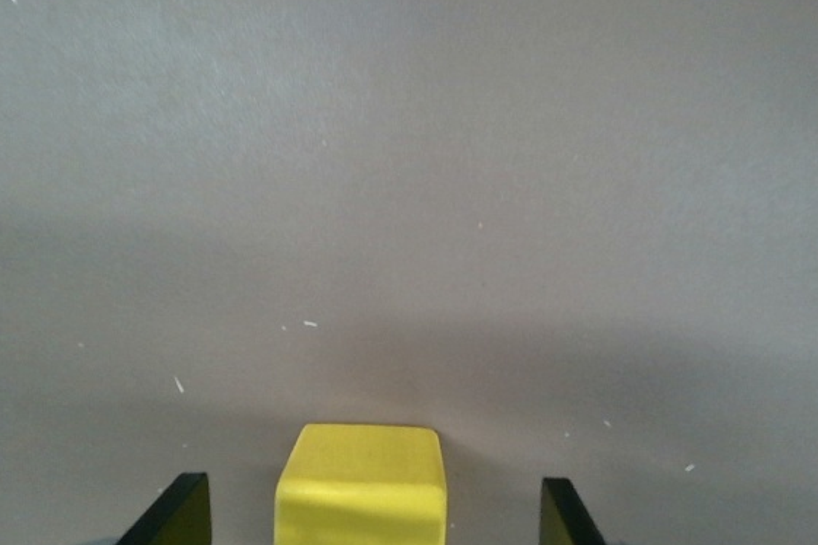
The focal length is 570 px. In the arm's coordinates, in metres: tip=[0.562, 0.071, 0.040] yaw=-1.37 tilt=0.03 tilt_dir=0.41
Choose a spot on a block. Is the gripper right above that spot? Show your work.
Block: at (360, 496)
Spot straight below the gripper: (380, 489)
Gap right in the picture ~ -0.006 m
Gap up in the picture ~ -0.001 m
Picture right, in the arm's axes = (cos(yaw), sin(yaw)) = (cos(-1.37), sin(-1.37)) = (0.199, -0.980)
Picture up, in the arm's axes = (-sin(yaw), cos(yaw)) = (0.980, 0.199)
Move = gap right * picture right + gap up * picture up = -0.006 * (0.199, -0.980) + (-0.001) * (0.980, 0.199) = (-0.002, 0.006) m
Goal = tip + move = (0.562, 0.071) + (-0.002, 0.006) = (0.560, 0.077) m
Length of the move = sqrt((-0.002)**2 + 0.006**2) = 0.006 m
Lined up (within 0.02 m)? 0.006 < 0.02, so yes
